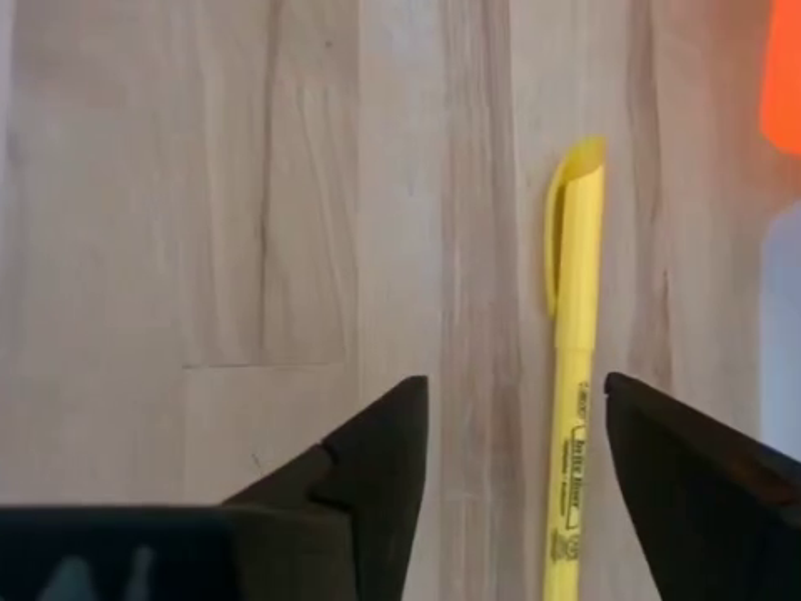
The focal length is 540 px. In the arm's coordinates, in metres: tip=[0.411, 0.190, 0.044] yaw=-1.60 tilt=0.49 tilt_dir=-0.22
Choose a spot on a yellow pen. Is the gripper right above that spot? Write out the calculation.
Yellow pen: pixel (571, 384)
Spot straight below the gripper: (489, 388)
Gap right in the picture ~ 0.022 m
Gap up in the picture ~ 0.001 m
Picture right, in the arm's axes = (cos(yaw), sin(yaw)) = (cos(-1.60), sin(-1.60)) = (-0.029, -1.000)
Picture up, in the arm's axes = (-sin(yaw), cos(yaw)) = (1.000, -0.029)
Move = gap right * picture right + gap up * picture up = 0.022 * (-0.029, -1.000) + 0.001 * (1.000, -0.029) = (0.000, -0.022) m
Target = tip + move = (0.411, 0.190) + (0.000, -0.022) = (0.411, 0.168) m
Length of the move = sqrt(0.000**2 + (-0.022)**2) = 0.022 m
Lined up (within 0.02 m)? 0.022 >= 0.02, so no
